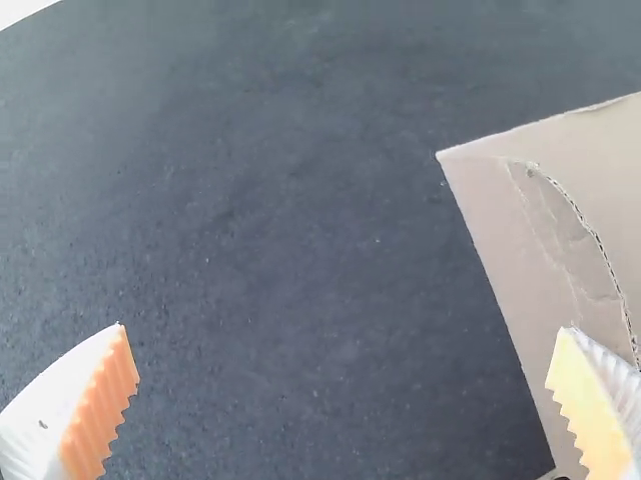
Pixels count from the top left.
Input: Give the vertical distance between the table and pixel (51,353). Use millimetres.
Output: 0 millimeters
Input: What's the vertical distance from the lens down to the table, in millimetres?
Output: 276 millimeters
